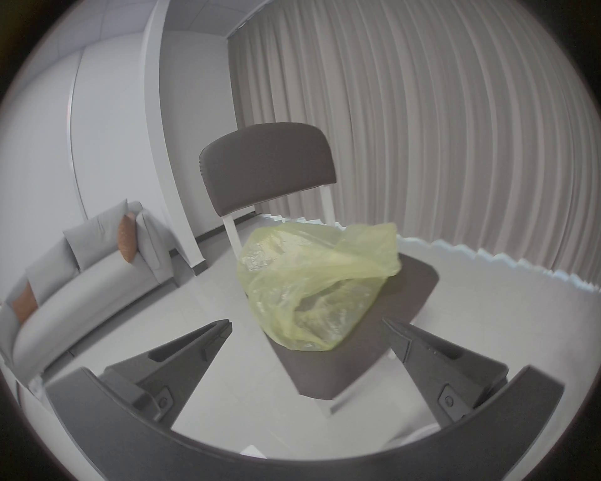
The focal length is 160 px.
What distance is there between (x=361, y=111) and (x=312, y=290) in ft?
4.67

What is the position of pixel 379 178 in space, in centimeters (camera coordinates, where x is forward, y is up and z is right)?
(119.5, 51.1, 63.8)

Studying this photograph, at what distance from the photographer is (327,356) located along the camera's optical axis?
19.9 centimetres

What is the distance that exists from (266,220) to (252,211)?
0.39 m

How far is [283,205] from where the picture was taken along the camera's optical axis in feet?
6.60

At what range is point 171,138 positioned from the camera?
1332mm

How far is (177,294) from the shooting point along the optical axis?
1.03 metres

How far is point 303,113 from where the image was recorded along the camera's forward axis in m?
1.32

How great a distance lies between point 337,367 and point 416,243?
1.35m

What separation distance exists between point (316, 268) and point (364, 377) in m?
0.56

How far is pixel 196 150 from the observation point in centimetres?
160.1

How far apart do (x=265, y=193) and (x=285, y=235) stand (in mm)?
158

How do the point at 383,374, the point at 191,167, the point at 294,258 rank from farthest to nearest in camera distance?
the point at 191,167 → the point at 383,374 → the point at 294,258

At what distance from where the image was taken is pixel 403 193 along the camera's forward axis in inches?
44.31

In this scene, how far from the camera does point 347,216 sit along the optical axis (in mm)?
1550

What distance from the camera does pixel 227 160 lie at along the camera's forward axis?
340mm

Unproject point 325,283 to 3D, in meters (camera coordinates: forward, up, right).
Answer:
(0.218, -0.057, 0.034)

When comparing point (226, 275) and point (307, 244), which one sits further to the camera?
point (226, 275)

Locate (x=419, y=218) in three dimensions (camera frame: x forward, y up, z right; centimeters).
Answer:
(112.3, 19.0, 95.6)

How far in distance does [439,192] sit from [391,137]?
0.54 metres

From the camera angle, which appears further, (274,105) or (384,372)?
(274,105)

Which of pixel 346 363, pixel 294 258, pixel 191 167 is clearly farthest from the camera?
pixel 191 167

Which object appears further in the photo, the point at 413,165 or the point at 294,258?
the point at 413,165
